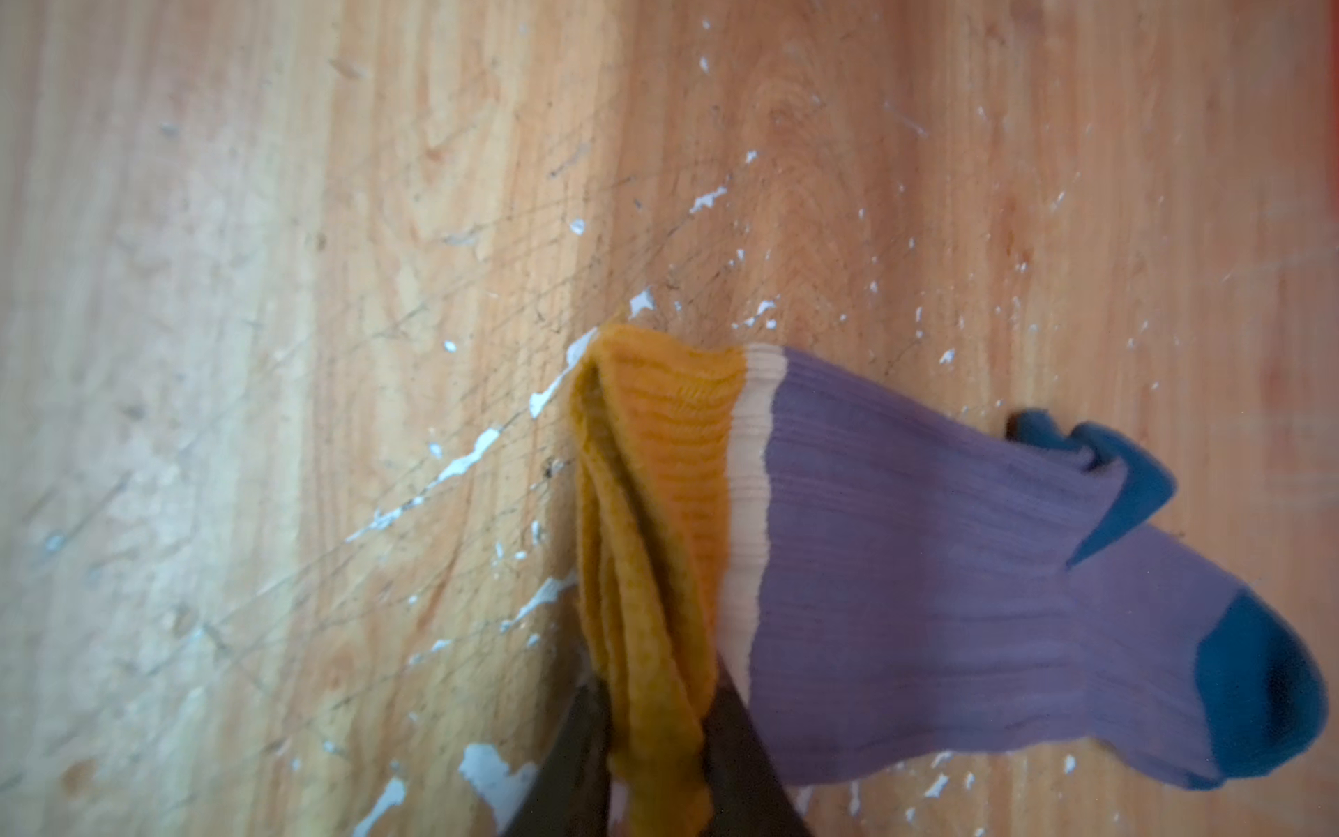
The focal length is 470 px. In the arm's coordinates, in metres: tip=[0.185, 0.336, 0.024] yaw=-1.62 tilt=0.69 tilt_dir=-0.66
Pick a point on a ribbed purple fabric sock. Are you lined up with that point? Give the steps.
Ribbed purple fabric sock: at (913, 632)
Going straight down, the gripper lands at: (632, 656)
Gap right in the picture ≈ 0.083 m
Gap up in the picture ≈ -0.006 m (measured in the arm's xy plane; from this camera angle, the point appears above the landing spot)
Picture right, in the arm's axes = (cos(yaw), sin(yaw)) = (cos(-1.62), sin(-1.62)) = (-0.049, -0.999)
Picture up, in the arm's axes = (-sin(yaw), cos(yaw)) = (0.999, -0.049)
Move = gap right · picture right + gap up · picture up = 0.083 · (-0.049, -0.999) + (-0.006) · (0.999, -0.049) = (-0.010, -0.083) m
New position = tip + move = (0.185, 0.336) + (-0.010, -0.083) = (0.175, 0.253) m
Length of the move = √((-0.010)² + (-0.083)²) = 0.084 m
Lined up (within 0.02 m)? 0.084 ≥ 0.02, so no
